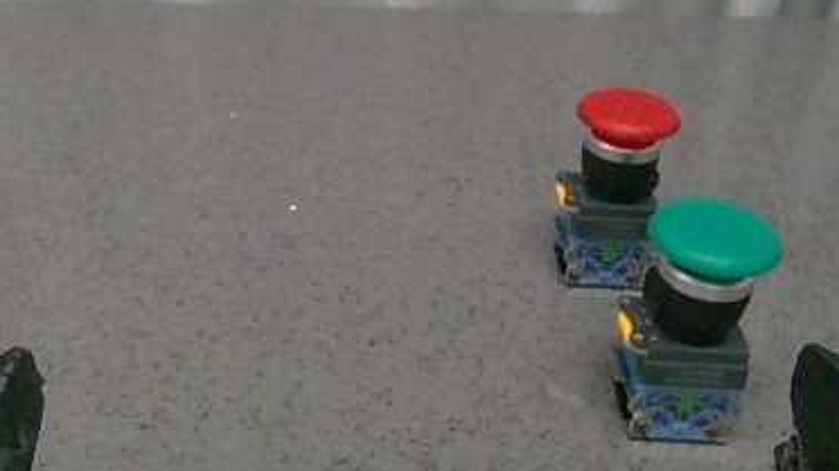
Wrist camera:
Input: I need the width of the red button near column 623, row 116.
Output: About 3.5 cm.
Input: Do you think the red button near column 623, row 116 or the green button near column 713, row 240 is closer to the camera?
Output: The green button.
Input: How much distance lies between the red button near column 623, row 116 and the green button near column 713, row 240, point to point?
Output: About 9.0 cm.
